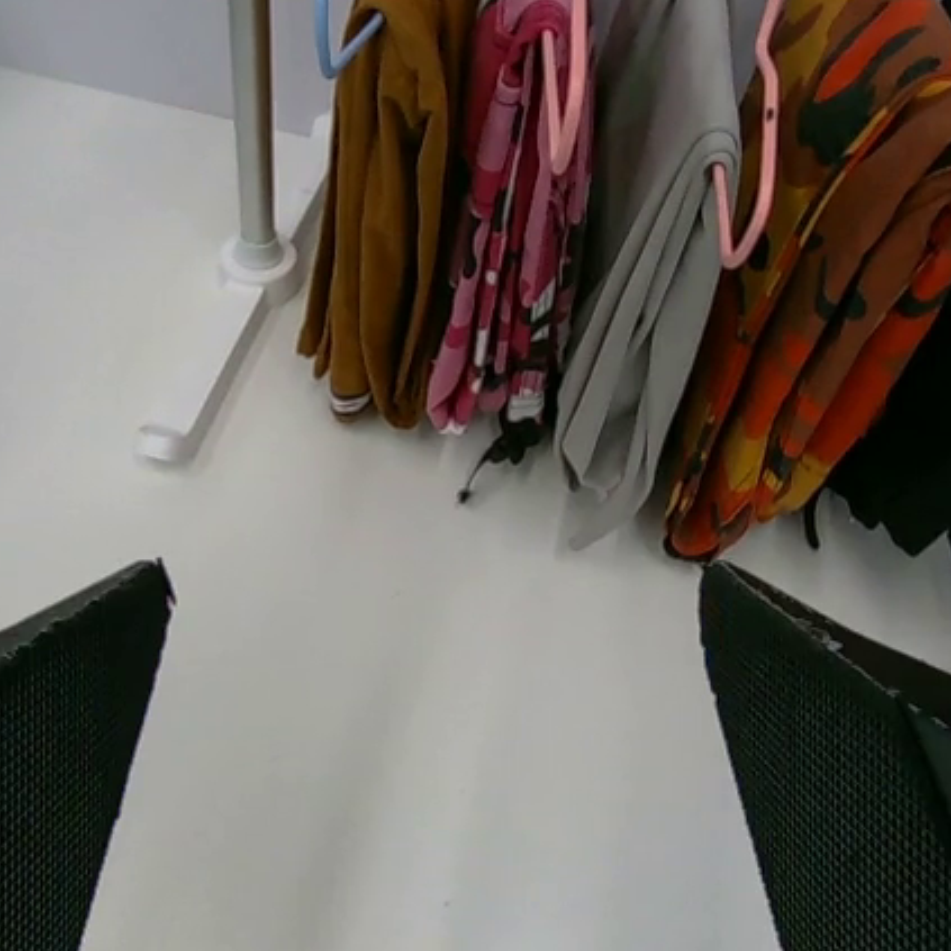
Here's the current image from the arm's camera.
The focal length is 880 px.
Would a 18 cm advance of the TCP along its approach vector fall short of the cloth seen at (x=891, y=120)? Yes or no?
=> yes
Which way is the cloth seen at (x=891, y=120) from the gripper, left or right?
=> right
